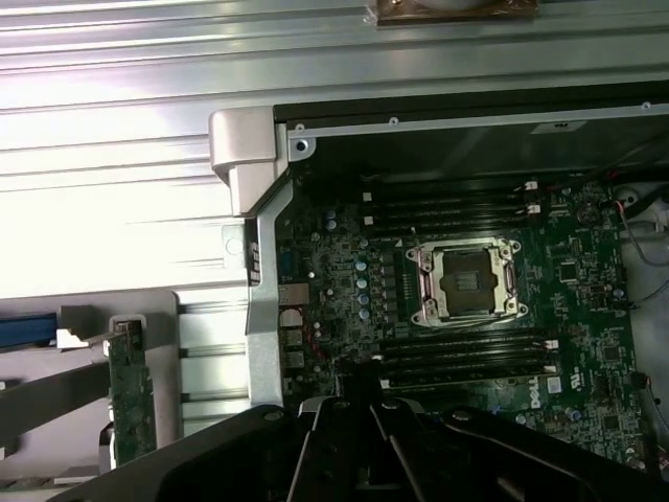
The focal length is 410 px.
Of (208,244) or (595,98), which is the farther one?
(208,244)

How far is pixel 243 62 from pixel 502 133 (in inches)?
10.61

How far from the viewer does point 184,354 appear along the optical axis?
0.37 meters

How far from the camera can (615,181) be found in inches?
14.83

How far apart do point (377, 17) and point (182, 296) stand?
12.75 inches

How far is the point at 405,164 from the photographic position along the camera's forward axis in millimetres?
316

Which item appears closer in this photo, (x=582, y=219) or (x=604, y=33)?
(x=582, y=219)

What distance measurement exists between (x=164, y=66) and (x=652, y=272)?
496 millimetres

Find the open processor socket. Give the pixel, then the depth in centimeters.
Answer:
[467,280], 35.7 centimeters

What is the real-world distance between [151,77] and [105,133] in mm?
70

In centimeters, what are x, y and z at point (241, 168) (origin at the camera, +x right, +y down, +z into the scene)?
(-4.8, -4.6, 21.7)

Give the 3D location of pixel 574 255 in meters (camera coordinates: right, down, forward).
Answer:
(0.214, 0.000, 0.363)

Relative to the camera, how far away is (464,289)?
1.171 ft

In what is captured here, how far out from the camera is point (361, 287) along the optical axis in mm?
352

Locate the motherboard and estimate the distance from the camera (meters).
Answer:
[345, 283], 0.358 meters

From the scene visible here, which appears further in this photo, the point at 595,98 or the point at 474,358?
the point at 474,358

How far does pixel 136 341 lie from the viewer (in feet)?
1.06

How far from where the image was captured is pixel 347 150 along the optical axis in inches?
9.87

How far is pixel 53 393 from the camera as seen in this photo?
0.947ft
